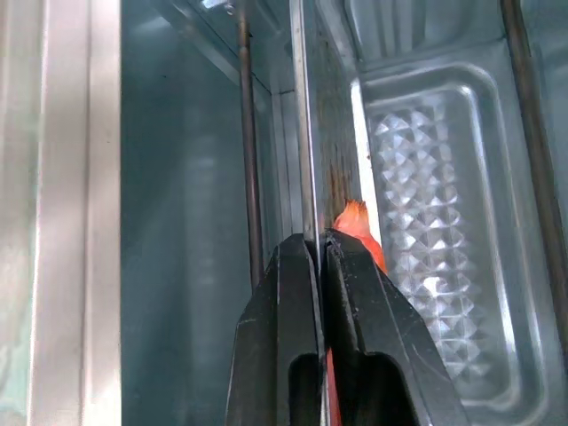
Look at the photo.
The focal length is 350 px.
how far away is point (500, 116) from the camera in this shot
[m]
0.211m.

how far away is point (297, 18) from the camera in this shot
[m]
0.095m.

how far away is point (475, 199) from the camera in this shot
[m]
0.224m.

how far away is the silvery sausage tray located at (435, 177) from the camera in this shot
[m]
0.236m.

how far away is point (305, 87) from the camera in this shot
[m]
0.092m.

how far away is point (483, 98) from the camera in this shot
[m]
0.218m.

